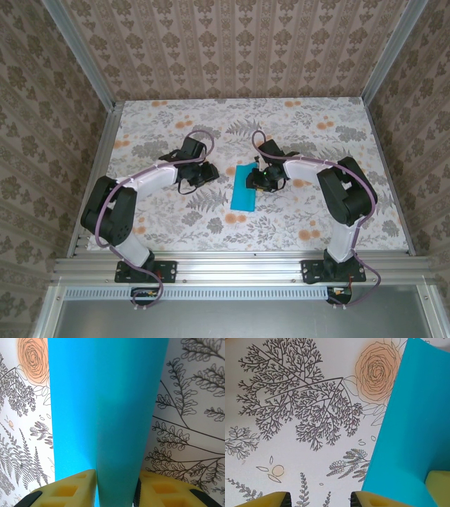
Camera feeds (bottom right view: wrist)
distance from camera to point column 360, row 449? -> 171 millimeters.
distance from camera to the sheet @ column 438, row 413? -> 202 millimeters.
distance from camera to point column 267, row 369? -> 121 millimeters.
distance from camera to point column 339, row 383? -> 148 millimeters.
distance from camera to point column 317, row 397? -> 142 millimeters.
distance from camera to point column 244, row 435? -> 123 millimeters.
